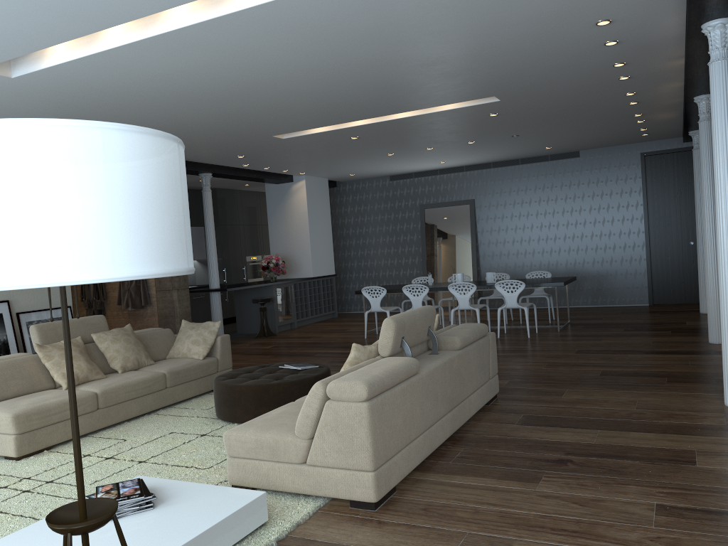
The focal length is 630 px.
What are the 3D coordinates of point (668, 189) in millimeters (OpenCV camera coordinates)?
(5545, -1521, 11476)

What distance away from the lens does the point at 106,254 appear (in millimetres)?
1445

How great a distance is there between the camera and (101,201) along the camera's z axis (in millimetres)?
1440

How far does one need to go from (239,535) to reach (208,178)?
8.43 m

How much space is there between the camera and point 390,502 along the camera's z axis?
11.3ft

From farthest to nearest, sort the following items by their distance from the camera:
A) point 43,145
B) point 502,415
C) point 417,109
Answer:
point 417,109, point 502,415, point 43,145

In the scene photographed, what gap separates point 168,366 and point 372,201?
8467 mm

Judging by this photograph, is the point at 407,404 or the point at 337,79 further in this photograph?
the point at 337,79

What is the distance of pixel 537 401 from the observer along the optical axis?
17.6 ft

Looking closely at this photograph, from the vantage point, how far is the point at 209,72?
17.6ft

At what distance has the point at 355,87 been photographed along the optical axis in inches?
244

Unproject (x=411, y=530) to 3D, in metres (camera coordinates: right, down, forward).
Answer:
(0.24, 1.27, 3.10)

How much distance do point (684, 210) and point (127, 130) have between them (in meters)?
11.8

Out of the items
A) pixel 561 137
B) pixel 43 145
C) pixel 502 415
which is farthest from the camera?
pixel 561 137

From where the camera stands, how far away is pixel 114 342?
6.11 meters

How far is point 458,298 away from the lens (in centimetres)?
925

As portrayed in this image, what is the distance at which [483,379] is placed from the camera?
5190 mm

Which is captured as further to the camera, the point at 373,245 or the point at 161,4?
the point at 373,245

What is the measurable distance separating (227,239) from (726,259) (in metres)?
10.9

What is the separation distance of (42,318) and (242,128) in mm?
3236

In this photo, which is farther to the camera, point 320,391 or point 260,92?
point 260,92

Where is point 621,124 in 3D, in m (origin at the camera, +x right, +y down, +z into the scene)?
(3.88, -2.23, 9.49)

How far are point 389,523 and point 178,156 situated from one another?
89.5 inches
